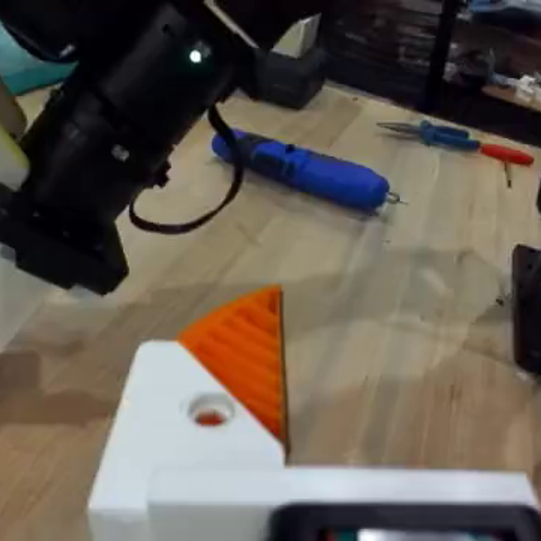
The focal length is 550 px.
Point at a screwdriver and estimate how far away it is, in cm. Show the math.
Pixel: (334, 179)
Edge pixels: (310, 193), (321, 155)
Size in pixels = sqrt((321 - 310)^2 + (193 - 155)^2) = 40 px
Actual size: about 4.3 cm
Depth = focal length * actual size / size in pixels = 550 * 4.3 / 40 = 59.1 cm
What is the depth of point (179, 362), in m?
0.119
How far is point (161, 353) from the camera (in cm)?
12.2
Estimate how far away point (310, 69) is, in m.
0.827
